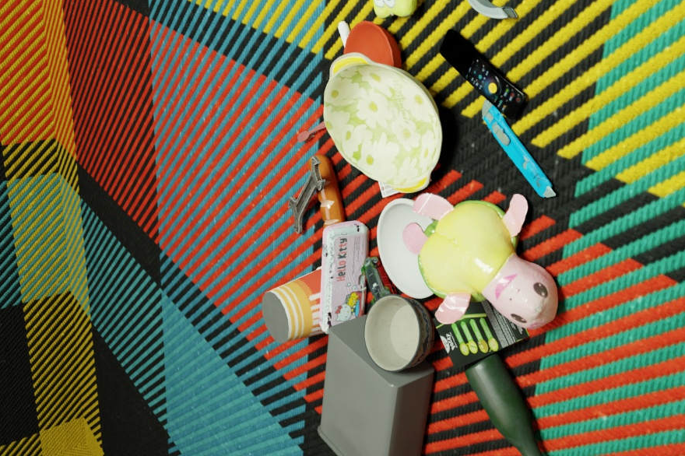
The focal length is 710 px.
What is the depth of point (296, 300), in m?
1.222
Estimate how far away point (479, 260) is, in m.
0.880
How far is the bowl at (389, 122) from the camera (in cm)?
101.0
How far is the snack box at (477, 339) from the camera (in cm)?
100.1
